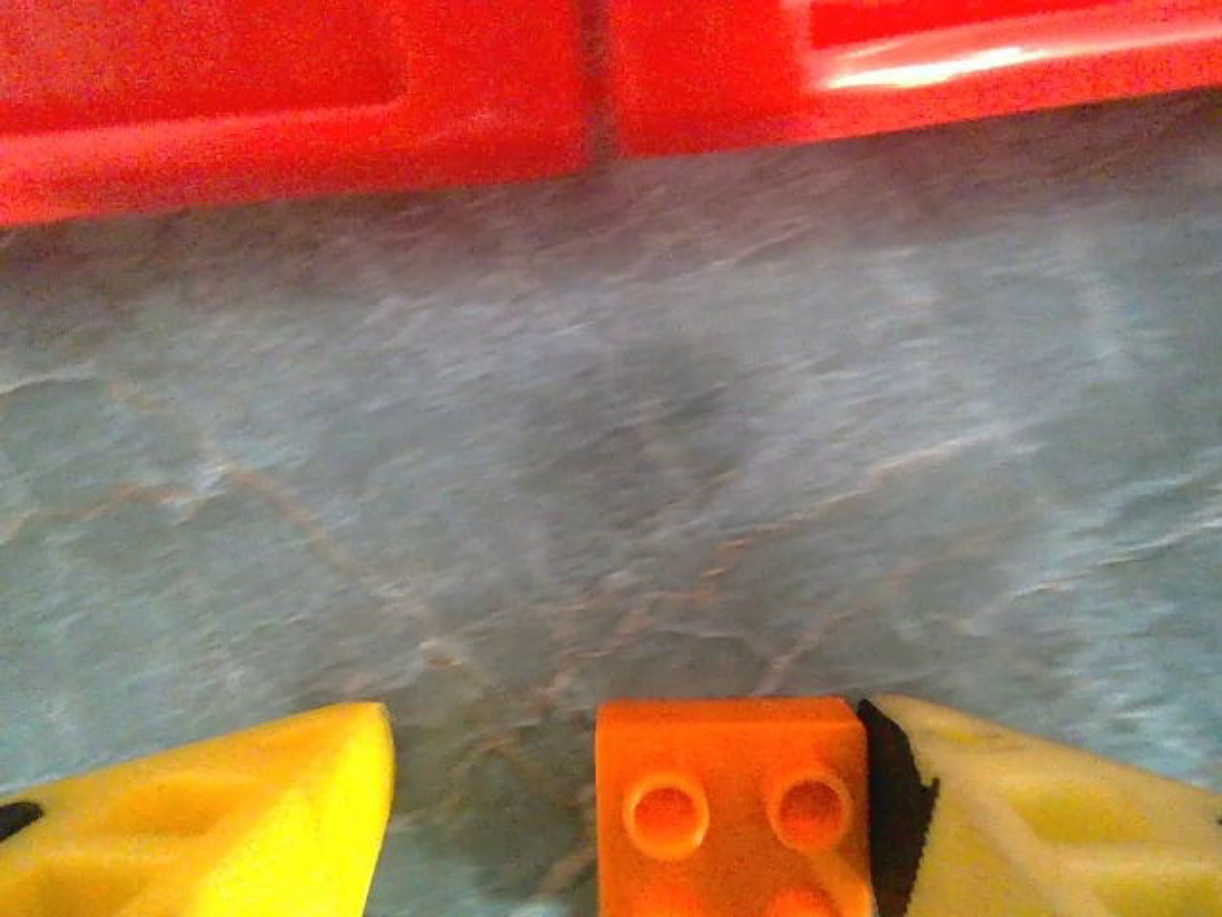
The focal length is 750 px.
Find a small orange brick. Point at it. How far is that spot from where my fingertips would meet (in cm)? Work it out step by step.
Where the fingertips would meet: at (611, 738), depth ≈ 9.4 cm
Small orange brick: at (732, 801), depth ≈ 8.5 cm
Forward = object depth − fingertip depth = 8.5 − 9.4 = -0.9 cm
Right of the fingertips ≈ 1.4 cm
Down from the fingertips ≈ 0.4 cm
Distance = √(forward² + right² + down²) = √((-0.9)² + 1.4² + 0.4²) = 1.7 cm
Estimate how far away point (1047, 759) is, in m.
0.072
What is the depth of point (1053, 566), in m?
0.094
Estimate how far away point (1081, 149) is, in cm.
9.3
